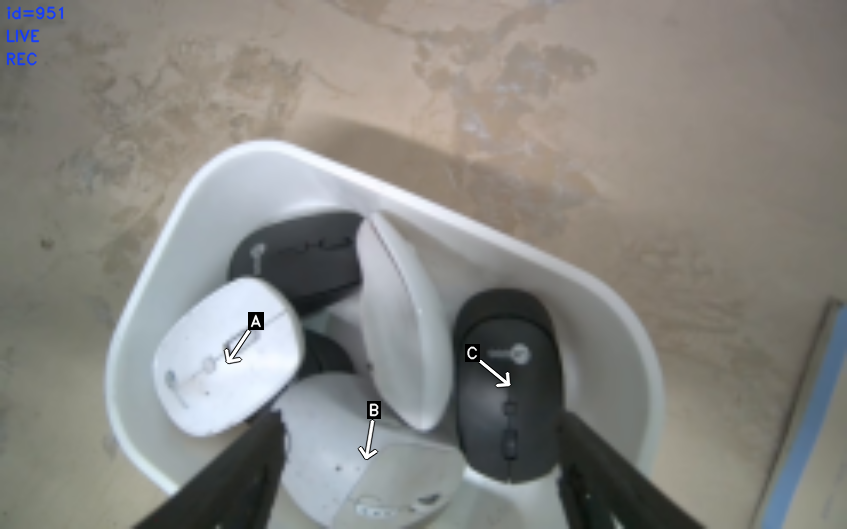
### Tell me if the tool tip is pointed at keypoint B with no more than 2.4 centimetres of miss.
No

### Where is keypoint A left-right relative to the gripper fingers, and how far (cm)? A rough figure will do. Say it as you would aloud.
Left: ten centimetres

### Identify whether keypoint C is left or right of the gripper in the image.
Right

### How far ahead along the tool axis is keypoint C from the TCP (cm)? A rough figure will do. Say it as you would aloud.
Five centimetres

